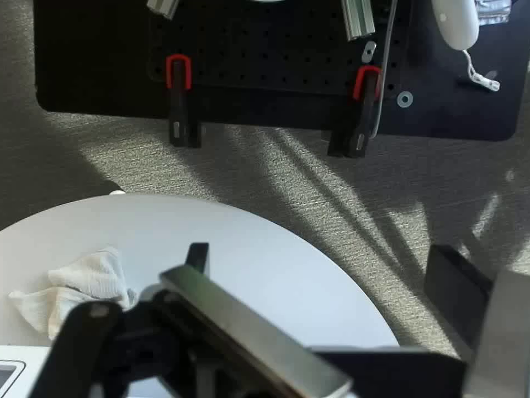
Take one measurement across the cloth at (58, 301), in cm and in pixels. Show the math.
True size ≈ 18.7 cm
Opposite edges: (22, 317), (123, 275)
Apparent size = √((123 − 22)² + (317 − 275)²) = 109 px
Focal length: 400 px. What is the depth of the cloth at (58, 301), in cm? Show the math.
Depth = focal length × true size ÷ apparent size = 400 × 18.7 ÷ 109 = 68.6 cm
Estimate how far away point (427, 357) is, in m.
0.092
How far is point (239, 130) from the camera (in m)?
1.377
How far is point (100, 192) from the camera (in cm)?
143.0
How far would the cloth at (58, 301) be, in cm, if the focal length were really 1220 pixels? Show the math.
Depth = focal length × true size ÷ apparent size = 1220 × 18.7 ÷ 109 = 209.3 cm
